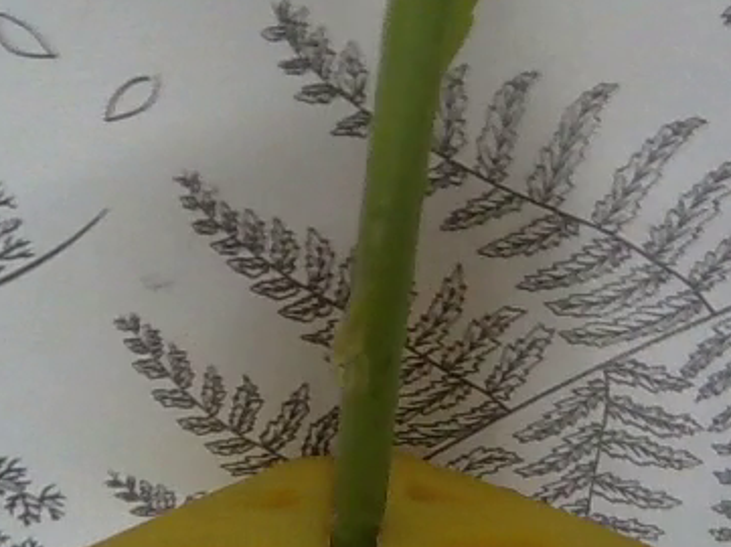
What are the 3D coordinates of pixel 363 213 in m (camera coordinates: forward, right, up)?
(0.080, 0.000, 0.006)

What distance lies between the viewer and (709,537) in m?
0.100

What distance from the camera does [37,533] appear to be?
99 mm

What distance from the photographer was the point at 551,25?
0.076m

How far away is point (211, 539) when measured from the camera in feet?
0.242

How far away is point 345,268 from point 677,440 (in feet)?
0.145

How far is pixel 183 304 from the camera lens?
0.087 metres

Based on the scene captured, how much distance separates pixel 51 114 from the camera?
78 mm

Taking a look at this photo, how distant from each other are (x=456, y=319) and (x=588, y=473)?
1.01 inches

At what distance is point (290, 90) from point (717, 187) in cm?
4.5

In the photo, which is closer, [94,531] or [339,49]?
[339,49]

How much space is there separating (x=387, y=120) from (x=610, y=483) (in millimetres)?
52

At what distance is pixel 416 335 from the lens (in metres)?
0.089

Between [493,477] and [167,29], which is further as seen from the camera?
[493,477]

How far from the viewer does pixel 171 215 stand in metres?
0.083

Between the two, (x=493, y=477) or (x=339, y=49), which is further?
(x=493, y=477)

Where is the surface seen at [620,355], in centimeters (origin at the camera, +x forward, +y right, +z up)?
(9.0, 2.8, -0.9)

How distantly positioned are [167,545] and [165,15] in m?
0.049

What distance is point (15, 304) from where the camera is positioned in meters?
0.087

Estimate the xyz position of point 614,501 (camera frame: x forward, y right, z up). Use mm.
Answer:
(98, 30, -27)

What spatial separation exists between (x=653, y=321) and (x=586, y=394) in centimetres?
1.1
